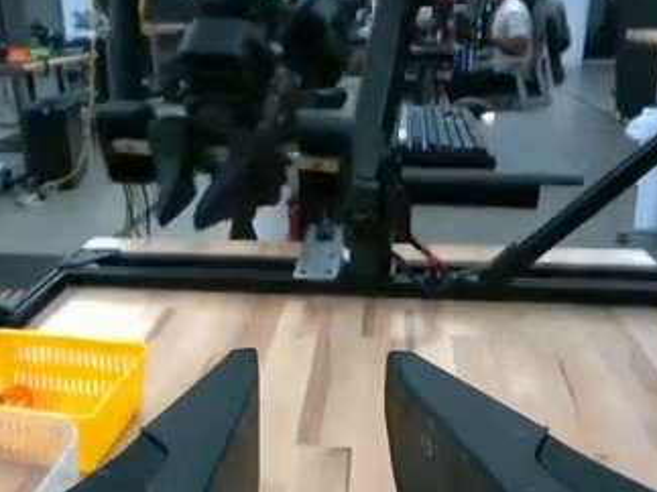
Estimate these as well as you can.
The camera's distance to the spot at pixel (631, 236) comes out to 339.7 cm.
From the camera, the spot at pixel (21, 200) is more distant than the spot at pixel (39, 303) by 353.4 cm.
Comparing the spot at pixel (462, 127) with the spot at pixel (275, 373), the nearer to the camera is the spot at pixel (275, 373).
